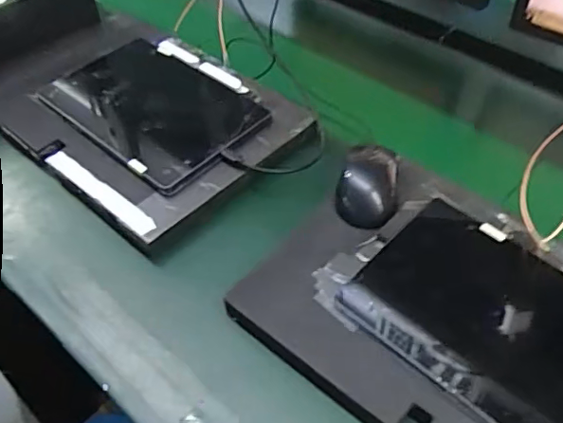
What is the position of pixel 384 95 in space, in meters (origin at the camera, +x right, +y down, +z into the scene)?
(0.137, -0.155, 0.735)

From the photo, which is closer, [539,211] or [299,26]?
[539,211]

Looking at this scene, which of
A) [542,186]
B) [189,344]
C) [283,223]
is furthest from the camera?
[542,186]

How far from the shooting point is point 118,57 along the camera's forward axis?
0.71 m

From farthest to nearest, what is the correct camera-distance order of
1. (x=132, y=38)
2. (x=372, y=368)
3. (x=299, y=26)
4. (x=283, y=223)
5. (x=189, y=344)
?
(x=299, y=26) → (x=132, y=38) → (x=283, y=223) → (x=189, y=344) → (x=372, y=368)

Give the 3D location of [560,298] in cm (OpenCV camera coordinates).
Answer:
(34.5, 10.7, 68.1)

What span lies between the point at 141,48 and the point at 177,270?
325 mm

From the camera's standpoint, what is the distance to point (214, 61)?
70.7 cm

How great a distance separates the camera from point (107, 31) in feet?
2.49

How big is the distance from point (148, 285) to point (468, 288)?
16.91 inches

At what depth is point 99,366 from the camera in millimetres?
484

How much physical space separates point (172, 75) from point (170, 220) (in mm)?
216

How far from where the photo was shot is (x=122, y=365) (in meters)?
0.48

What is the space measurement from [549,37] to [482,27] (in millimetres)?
95

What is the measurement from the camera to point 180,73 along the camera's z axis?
680 mm

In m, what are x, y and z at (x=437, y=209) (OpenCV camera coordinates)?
(0.153, -0.002, 0.542)

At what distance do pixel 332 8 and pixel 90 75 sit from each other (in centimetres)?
43.0

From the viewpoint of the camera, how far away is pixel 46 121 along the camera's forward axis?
630mm

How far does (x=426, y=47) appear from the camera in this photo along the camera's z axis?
33.64 inches

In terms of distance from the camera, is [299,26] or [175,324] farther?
[299,26]

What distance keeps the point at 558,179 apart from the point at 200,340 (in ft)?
1.49

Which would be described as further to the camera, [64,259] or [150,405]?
[64,259]

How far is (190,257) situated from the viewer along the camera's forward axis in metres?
0.55
